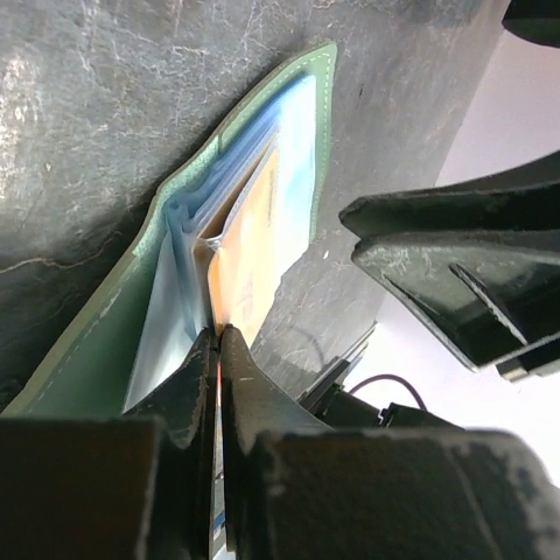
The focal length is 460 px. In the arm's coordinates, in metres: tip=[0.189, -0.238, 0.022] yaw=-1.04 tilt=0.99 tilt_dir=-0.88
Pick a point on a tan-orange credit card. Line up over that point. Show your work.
Tan-orange credit card: at (243, 282)
Going straight down, the gripper lands at: (175, 319)
Error right in the picture ~ 0.018 m
Error up in the picture ~ 0.010 m
Picture right, in the arm's axes = (cos(yaw), sin(yaw)) = (cos(-1.04), sin(-1.04)) = (0.506, -0.862)
Picture up, in the arm's axes = (-sin(yaw), cos(yaw)) = (0.862, 0.506)
Move = error right * picture right + error up * picture up = 0.018 * (0.506, -0.862) + 0.010 * (0.862, 0.506) = (0.018, -0.010) m
Goal = tip + move = (0.189, -0.238) + (0.018, -0.010) = (0.207, -0.248) m
Distance to move = sqrt(0.018**2 + (-0.010)**2) = 0.021 m
Lined up before the move (within 0.02 m)? 0.021 >= 0.02, so no
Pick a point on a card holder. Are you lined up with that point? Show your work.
Card holder: at (79, 382)
Going straight down, the gripper lands at: (175, 319)
Error right in the picture ~ -0.044 m
Error up in the picture ~ 0.016 m (as if seen from straight overhead; perspective puts the point's pixel below the landing spot)
Picture right, in the arm's axes = (cos(yaw), sin(yaw)) = (cos(-1.04), sin(-1.04)) = (0.506, -0.862)
Picture up, in the arm's axes = (-sin(yaw), cos(yaw)) = (0.862, 0.506)
Move = error right * picture right + error up * picture up = -0.044 * (0.506, -0.862) + 0.016 * (0.862, 0.506) = (-0.008, 0.046) m
Goal = tip + move = (0.189, -0.238) + (-0.008, 0.046) = (0.181, -0.192) m
Distance to move = sqrt((-0.008)**2 + 0.046**2) = 0.047 m
Lined up (within 0.02 m)? 0.047 >= 0.02, so no
